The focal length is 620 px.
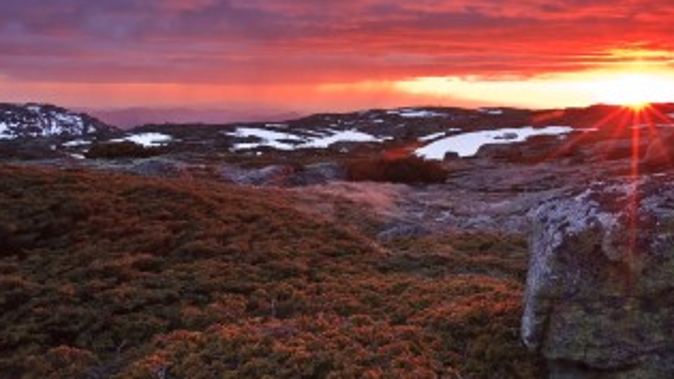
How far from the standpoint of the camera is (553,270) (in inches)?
345

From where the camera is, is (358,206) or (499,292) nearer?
(499,292)

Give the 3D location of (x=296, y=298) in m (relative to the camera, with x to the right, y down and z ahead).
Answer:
(-0.85, 2.38, 13.69)

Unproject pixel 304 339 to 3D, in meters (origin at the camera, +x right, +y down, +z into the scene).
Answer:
(-0.52, 2.58, 10.83)

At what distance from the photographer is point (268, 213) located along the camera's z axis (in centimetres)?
2102

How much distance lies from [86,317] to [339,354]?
5925mm

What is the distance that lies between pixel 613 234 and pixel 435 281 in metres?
6.73

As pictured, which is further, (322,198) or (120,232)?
(322,198)

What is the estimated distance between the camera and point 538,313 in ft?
29.7

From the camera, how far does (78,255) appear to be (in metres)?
15.8

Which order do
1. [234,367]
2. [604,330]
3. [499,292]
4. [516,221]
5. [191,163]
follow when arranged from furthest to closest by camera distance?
[191,163]
[516,221]
[499,292]
[234,367]
[604,330]

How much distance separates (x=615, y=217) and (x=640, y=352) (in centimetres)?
187

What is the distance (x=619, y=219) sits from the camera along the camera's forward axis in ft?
28.0

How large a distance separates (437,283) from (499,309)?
333 cm

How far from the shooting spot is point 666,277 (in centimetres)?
821

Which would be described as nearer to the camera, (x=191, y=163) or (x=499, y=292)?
(x=499, y=292)

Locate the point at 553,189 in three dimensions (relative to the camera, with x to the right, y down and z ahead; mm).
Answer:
(11397, 6, 31693)

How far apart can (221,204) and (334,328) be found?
10654 millimetres

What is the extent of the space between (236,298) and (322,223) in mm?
7198

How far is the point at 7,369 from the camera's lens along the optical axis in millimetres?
11494

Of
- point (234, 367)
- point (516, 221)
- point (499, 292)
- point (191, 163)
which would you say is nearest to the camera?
point (234, 367)

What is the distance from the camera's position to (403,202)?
102 feet

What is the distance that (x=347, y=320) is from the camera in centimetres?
1207
